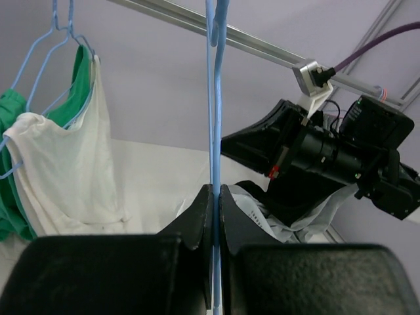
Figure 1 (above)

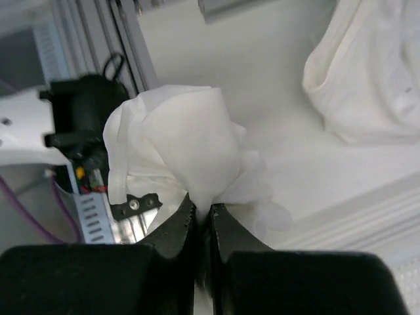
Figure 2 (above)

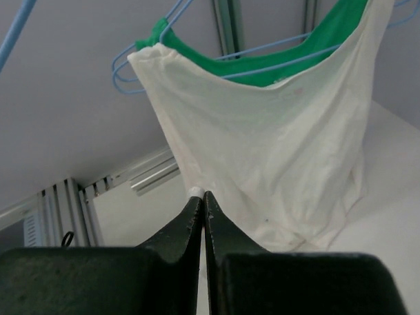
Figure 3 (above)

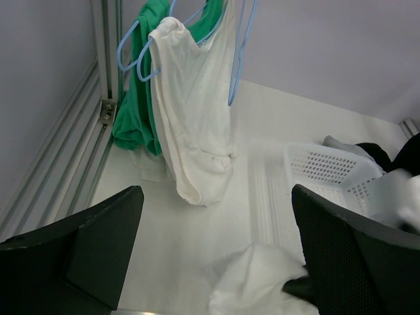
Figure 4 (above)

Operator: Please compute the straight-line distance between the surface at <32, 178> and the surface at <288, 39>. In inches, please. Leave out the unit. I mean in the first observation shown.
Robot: 32.6
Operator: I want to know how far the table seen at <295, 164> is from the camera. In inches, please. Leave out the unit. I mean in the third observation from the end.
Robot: 14.3
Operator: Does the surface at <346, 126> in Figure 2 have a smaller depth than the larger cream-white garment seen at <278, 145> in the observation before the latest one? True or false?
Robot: true
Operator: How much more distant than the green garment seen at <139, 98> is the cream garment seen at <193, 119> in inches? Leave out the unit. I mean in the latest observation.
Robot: 4.9
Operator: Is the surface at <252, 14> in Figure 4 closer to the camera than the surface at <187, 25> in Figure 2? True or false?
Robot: false
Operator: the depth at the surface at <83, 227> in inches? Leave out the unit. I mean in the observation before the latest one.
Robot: 23.3
